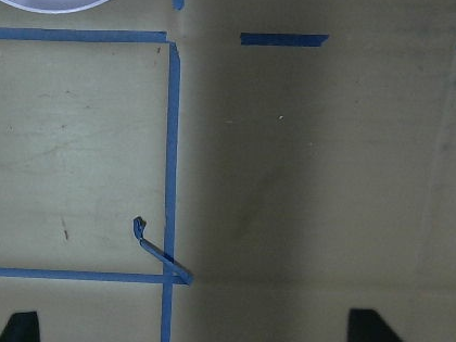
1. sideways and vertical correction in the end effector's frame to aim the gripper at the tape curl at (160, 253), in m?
0.010 m to the left, 0.094 m down
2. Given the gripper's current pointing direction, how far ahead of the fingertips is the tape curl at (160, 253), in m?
0.327 m
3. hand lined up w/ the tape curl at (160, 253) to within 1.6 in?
no
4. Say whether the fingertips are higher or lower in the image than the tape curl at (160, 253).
lower
